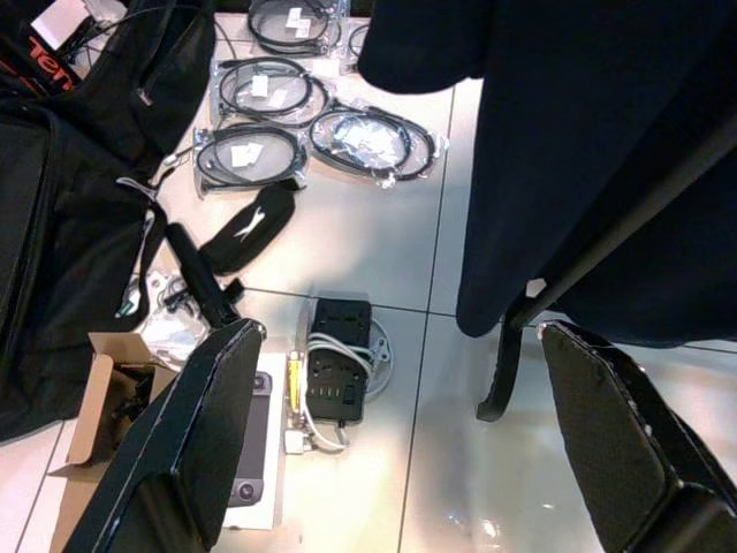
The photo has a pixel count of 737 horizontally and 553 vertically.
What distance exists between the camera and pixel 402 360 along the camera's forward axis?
0.760m

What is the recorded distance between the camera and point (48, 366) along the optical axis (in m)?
0.682

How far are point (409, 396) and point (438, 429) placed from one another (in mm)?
65

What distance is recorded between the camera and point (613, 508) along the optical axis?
0.254 ft

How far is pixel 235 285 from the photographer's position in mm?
783

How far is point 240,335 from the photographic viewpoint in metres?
0.098

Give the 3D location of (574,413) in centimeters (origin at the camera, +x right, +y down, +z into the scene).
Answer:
(4.1, 2.8, 9.4)

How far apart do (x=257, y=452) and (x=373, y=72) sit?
54.8cm

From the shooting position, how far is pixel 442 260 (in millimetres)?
823

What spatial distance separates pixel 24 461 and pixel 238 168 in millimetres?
591

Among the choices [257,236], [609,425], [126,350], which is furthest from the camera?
[257,236]

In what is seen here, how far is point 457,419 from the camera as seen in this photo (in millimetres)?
726

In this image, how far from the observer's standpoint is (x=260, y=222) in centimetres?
81.1

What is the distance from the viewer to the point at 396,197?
2.835 feet

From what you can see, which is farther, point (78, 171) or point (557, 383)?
point (78, 171)

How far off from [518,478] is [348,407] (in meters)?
0.276

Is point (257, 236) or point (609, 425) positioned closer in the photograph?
point (609, 425)

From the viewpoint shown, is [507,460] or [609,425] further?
[507,460]

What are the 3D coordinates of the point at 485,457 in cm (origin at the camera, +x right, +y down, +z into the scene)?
(17.3, 27.5, 70.6)

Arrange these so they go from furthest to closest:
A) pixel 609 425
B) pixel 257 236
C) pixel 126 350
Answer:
1. pixel 257 236
2. pixel 126 350
3. pixel 609 425

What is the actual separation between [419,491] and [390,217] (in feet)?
1.499

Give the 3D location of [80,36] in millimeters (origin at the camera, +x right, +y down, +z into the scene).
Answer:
(-557, -459, 893)

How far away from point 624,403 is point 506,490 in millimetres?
700
